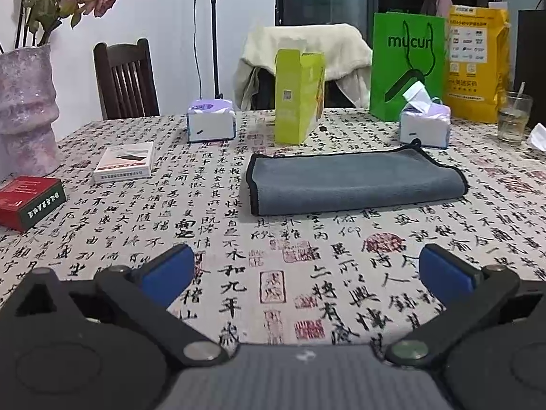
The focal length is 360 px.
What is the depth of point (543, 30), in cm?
72.4
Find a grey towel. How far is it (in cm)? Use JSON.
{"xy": [352, 180], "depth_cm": 46.8}
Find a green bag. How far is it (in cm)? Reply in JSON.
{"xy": [407, 66], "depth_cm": 83.4}
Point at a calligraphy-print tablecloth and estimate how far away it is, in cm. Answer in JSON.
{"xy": [310, 271], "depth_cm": 32.9}
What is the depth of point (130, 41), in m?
1.220
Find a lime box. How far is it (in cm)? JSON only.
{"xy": [299, 102], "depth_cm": 66.2}
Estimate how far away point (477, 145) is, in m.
0.680
